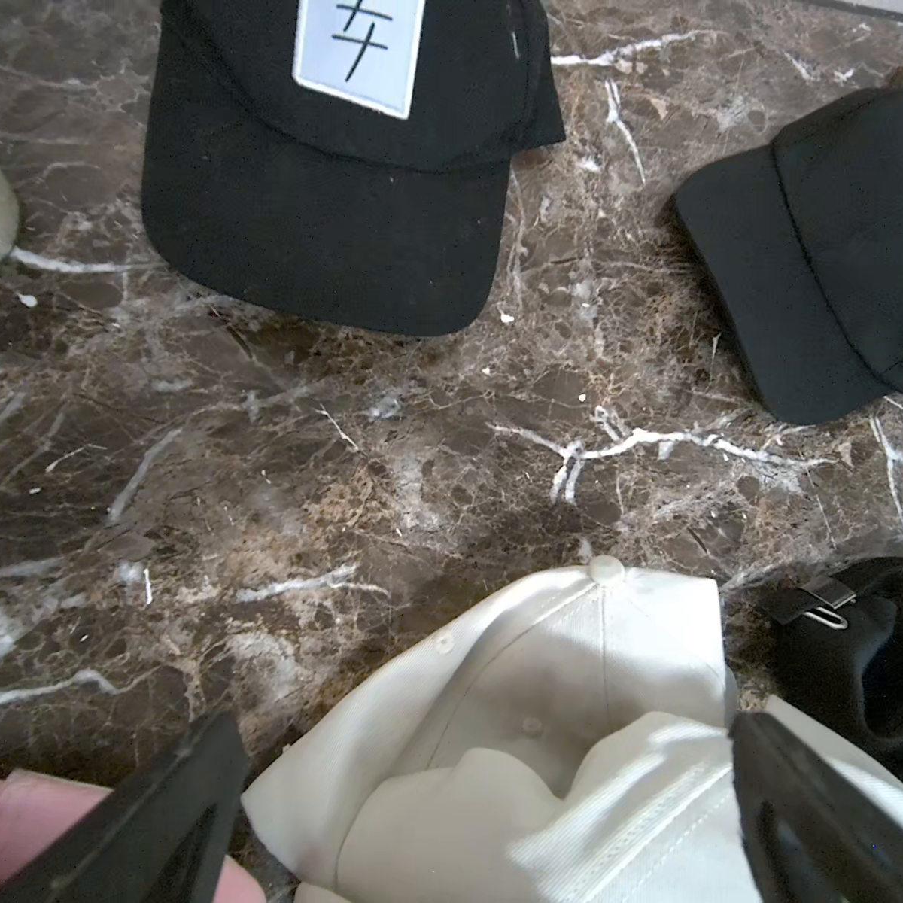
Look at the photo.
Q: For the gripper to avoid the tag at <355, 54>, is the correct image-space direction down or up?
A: down
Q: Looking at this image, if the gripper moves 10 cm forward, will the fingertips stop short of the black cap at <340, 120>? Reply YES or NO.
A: YES
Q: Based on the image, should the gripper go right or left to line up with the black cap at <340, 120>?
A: left
